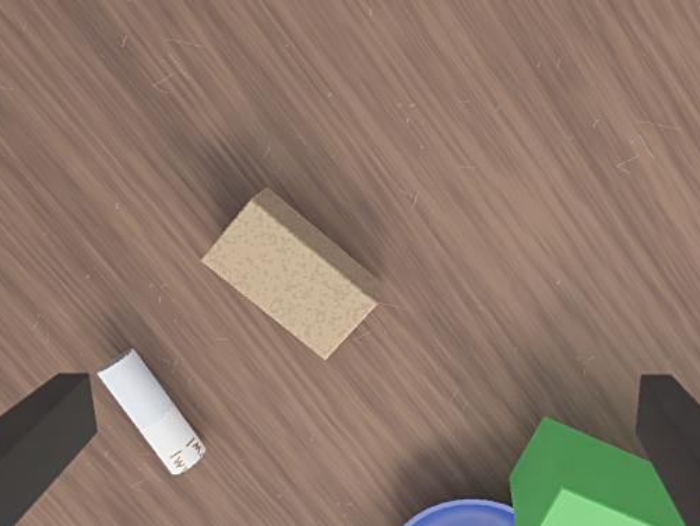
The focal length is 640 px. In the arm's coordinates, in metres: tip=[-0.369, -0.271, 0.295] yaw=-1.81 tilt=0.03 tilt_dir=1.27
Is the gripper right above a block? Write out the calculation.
Block: at (591, 502)
Spot straight below the gripper: (418, 185)
Offset right in the image ≈ 0.083 m
Offset up in the image ≈ -0.137 m
Image right, in the arm's axes = (cos(yaw), sin(yaw)) = (cos(-1.81), sin(-1.81)) = (-0.237, -0.972)
Image up, in the arm's axes = (-sin(yaw), cos(yaw)) = (0.972, -0.237)
Move = offset right · image right + offset up · image up = 0.083 · (-0.237, -0.972) + (-0.137) · (0.972, -0.237) = (-0.153, -0.048) m
Goal = tip + move = (-0.369, -0.271) + (-0.153, -0.048) = (-0.522, -0.319) m
Length of the move = √((-0.153)² + (-0.048)²) = 0.160 m
Lined up (within 0.02 m)? 0.160 ≥ 0.02, so no
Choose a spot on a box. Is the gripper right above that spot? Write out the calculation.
Box: at (294, 273)
Spot straight below the gripper: (418, 185)
Offset right in the image ≈ -0.059 m
Offset up in the image ≈ -0.037 m
Image right, in the arm's axes = (cos(yaw), sin(yaw)) = (cos(-1.81), sin(-1.81)) = (-0.237, -0.972)
Image up, in the arm's axes = (-sin(yaw), cos(yaw)) = (0.972, -0.237)
Move = offset right · image right + offset up · image up = -0.059 · (-0.237, -0.972) + (-0.037) · (0.972, -0.237) = (-0.022, 0.066) m
Goal = tip + move = (-0.369, -0.271) + (-0.022, 0.066) = (-0.391, -0.205) m
Length of the move = √((-0.022)² + 0.066²) = 0.070 m
Lined up (within 0.02 m)? 0.070 ≥ 0.02, so no
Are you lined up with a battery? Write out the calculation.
Battery: at (152, 411)
Spot straight below the gripper: (418, 185)
Offset right in the image ≈ -0.142 m
Offset up in the image ≈ -0.120 m
Image right, in the arm's axes = (cos(yaw), sin(yaw)) = (cos(-1.81), sin(-1.81)) = (-0.237, -0.972)
Image up, in the arm's axes = (-sin(yaw), cos(yaw)) = (0.972, -0.237)
Move = offset right · image right + offset up · image up = -0.142 · (-0.237, -0.972) + (-0.120) · (0.972, -0.237) = (-0.083, 0.166) m
Goal = tip + move = (-0.369, -0.271) + (-0.083, 0.166) = (-0.452, -0.105) m
Length of the move = √((-0.083)² + 0.166²) = 0.186 m
Lined up (within 0.02 m)? 0.186 ≥ 0.02, so no
